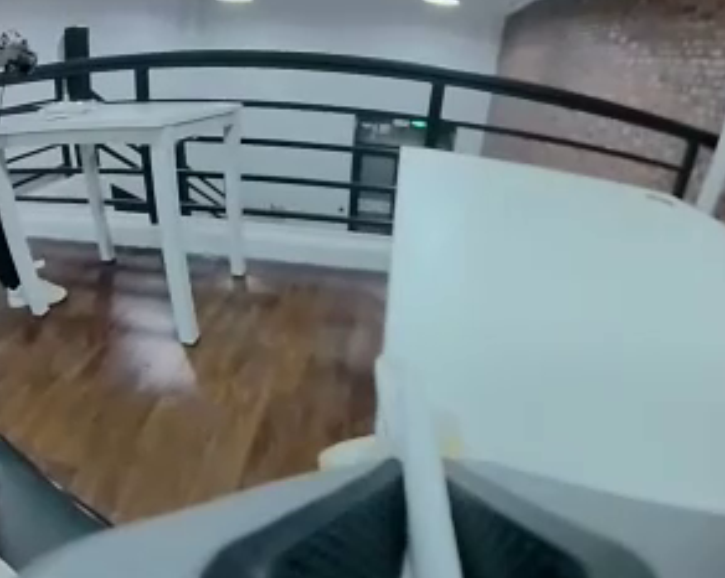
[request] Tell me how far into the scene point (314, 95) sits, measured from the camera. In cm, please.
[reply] Estimated at 472.1 cm.
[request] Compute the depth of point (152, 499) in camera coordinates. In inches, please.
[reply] Approximately 29.8 in.
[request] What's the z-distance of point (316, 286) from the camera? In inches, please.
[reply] 62.3 in from the camera.
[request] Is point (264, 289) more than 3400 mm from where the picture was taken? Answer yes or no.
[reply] no
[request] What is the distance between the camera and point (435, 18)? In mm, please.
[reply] Somewhere near 4566 mm.
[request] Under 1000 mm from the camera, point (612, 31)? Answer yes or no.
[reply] no
